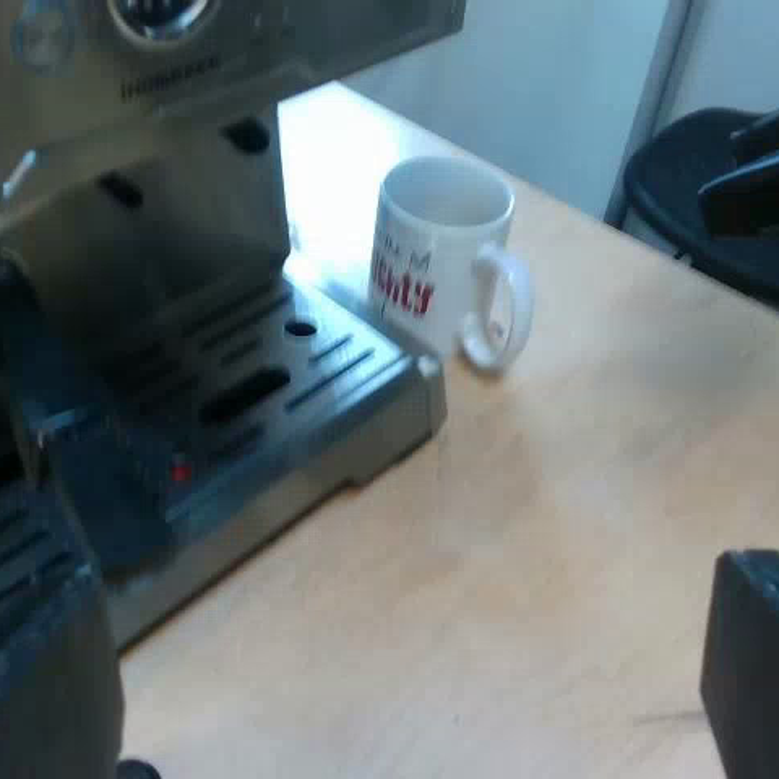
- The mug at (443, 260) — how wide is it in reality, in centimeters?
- It measures about 9.2 cm.
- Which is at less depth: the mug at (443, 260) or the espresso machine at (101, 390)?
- The espresso machine is closer.
